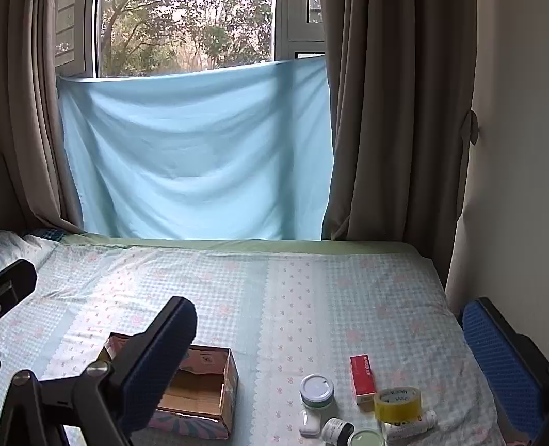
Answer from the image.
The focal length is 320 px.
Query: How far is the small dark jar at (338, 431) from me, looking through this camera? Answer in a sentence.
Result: The image puts the small dark jar at (338, 431) at a depth of 491 millimetres.
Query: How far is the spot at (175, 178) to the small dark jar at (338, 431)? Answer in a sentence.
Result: The real-world distance between the spot at (175, 178) and the small dark jar at (338, 431) is approximately 1133 millimetres.
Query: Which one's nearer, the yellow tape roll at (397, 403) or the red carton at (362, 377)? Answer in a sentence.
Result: Comparing how far the yellow tape roll at (397, 403) and the red carton at (362, 377) are from the camera, the nearer is the yellow tape roll.
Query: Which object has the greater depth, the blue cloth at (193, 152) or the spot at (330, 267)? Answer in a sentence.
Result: Looking at the blue cloth at (193, 152) and the spot at (330, 267), the one further back is the blue cloth at (193, 152).
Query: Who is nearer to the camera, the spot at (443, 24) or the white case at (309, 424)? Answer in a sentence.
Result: Measured from the camera, the closer of the spot at (443, 24) and the white case at (309, 424) is the white case at (309, 424).
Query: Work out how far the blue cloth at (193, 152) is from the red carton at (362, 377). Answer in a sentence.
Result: Taking depth into account, the blue cloth at (193, 152) and the red carton at (362, 377) are 1032 millimetres apart.
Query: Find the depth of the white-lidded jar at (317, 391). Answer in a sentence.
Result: From where the picture was taken, the white-lidded jar at (317, 391) is about 576 millimetres away.
